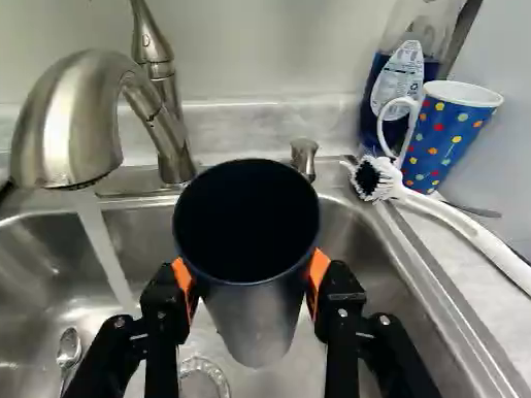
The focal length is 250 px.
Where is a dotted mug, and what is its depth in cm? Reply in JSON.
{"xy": [454, 109], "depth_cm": 28.6}
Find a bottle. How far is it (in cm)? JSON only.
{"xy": [424, 13], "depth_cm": 30.9}
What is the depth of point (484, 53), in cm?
31.4
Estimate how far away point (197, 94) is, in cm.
41.2
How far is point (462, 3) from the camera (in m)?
0.324
